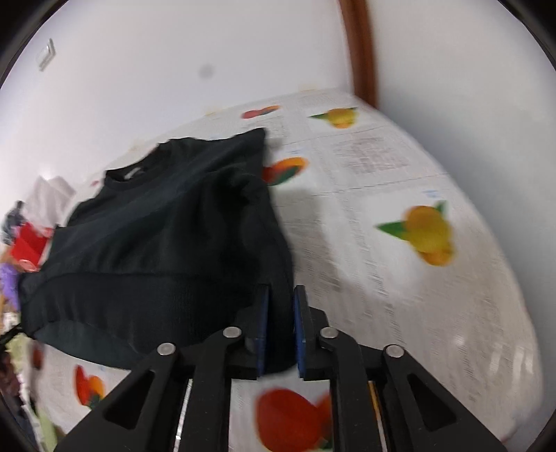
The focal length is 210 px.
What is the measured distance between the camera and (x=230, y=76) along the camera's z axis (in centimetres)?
40.5

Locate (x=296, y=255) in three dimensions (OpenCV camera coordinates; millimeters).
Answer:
(13, 16, 174)

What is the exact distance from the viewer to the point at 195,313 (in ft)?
0.39

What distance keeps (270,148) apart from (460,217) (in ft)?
0.84

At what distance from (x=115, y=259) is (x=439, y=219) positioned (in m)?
0.30

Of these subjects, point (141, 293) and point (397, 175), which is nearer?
point (141, 293)

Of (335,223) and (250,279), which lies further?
(335,223)

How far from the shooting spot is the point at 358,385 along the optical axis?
0.162 feet

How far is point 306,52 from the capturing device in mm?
373

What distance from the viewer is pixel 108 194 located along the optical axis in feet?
1.01

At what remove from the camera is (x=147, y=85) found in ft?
1.22

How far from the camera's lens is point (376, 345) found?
118mm

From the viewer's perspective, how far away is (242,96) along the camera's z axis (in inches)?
17.75

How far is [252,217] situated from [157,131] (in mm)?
535

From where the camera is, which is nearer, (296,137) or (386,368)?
(386,368)

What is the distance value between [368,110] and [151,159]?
40.6 cm

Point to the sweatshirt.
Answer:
(166, 229)

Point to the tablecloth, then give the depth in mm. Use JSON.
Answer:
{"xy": [399, 222], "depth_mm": 170}

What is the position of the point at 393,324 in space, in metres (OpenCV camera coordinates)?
(0.077, 0.061, 0.123)
